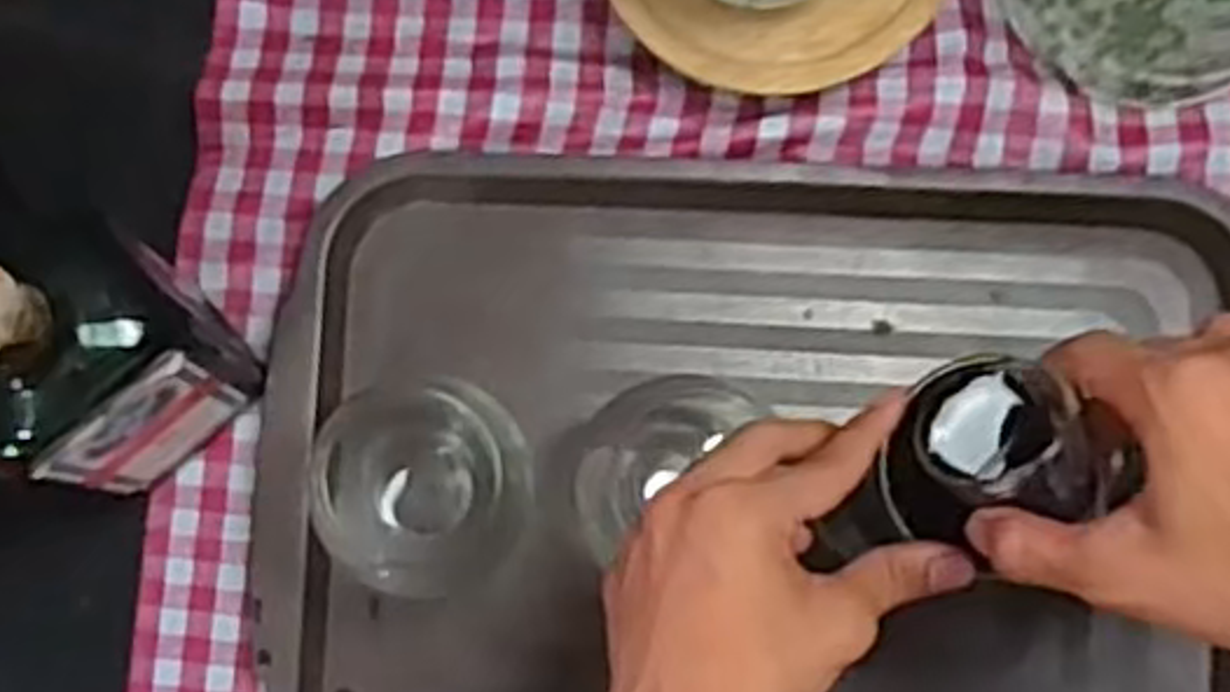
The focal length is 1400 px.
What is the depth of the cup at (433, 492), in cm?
60.0
